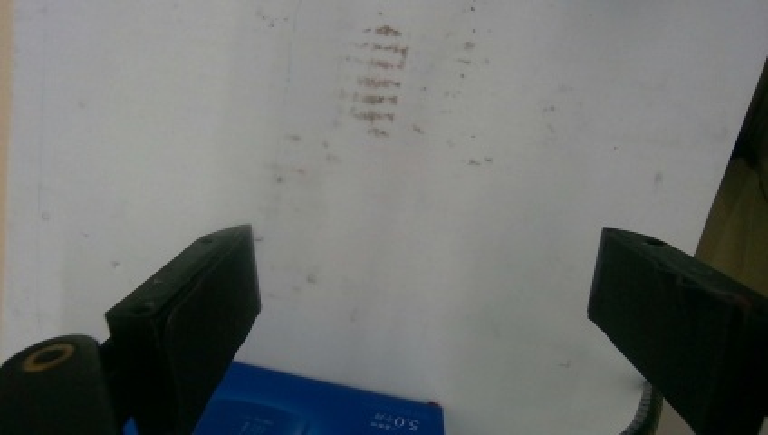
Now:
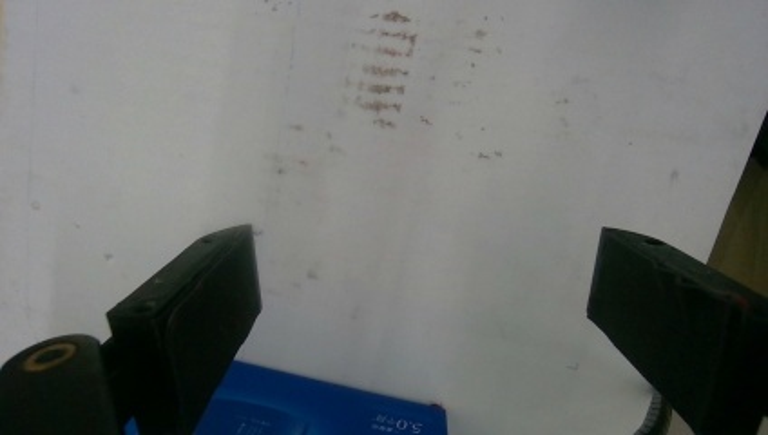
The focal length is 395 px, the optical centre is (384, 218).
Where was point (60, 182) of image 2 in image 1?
[69, 193]
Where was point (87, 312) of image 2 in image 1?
[94, 319]
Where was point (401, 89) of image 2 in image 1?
[393, 100]
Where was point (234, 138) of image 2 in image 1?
[235, 149]
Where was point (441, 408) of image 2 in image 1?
[438, 406]
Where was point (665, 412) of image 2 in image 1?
[654, 406]
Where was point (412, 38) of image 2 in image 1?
[403, 51]
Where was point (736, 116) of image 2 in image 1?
[715, 121]
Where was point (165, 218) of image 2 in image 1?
[170, 226]
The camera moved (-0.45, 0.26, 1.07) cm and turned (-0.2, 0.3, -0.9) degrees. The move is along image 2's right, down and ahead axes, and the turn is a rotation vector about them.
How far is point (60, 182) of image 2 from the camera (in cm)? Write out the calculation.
In image 1: (69, 193)
Lens distortion: small
Corrected for the turn = (69, 193) rotated by (0.2, -0.3, 0.9) degrees = (66, 187)
Shift in x = 66 - 60 = 6 px, too small to triangulate
Depth ≈ 28.6 cm
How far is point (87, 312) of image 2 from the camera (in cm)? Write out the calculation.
In image 1: (94, 319)
Lens distortion: small
Corrected for the turn = (94, 319) rotated by (0.2, -0.3, 0.9) degrees = (90, 313)
Shift in x = 90 - 87 = 3 px, too small to triangulate
Depth ≈ 30.3 cm
